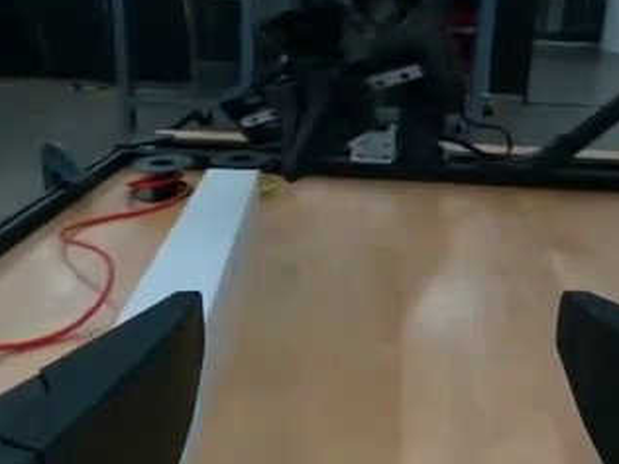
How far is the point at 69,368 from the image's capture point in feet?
0.25

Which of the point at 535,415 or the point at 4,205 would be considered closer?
the point at 535,415

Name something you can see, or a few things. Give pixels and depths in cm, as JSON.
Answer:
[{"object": "duct", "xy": [199, 262], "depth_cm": 43.3}]

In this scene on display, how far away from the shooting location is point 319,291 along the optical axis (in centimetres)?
50.7

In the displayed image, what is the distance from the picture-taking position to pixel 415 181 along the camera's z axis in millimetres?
751

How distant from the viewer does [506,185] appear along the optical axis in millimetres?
737

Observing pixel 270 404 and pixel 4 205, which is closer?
pixel 270 404

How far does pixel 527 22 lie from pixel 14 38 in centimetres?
353.2

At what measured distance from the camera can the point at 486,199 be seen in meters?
0.70

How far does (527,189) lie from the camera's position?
0.73 m

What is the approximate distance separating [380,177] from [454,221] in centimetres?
13.9

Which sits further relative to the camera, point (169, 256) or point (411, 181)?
point (411, 181)

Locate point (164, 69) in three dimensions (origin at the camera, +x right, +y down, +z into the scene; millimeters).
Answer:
(-831, -933, 3655)

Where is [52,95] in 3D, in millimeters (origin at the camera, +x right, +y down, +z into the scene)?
(-1789, -955, 4459)

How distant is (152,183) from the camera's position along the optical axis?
27.14 inches

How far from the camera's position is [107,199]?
2.253ft

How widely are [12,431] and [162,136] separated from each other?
811 millimetres

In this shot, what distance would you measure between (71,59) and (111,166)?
423.3cm
